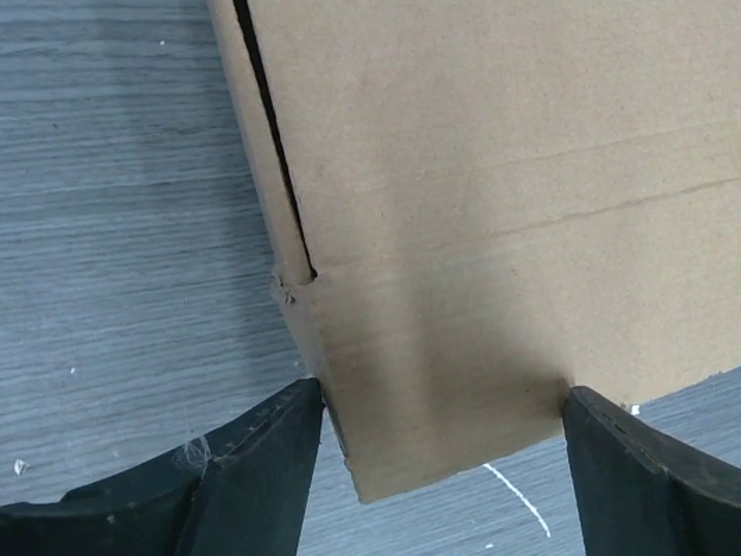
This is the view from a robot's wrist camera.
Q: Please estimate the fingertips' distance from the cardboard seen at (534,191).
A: 5.8 cm
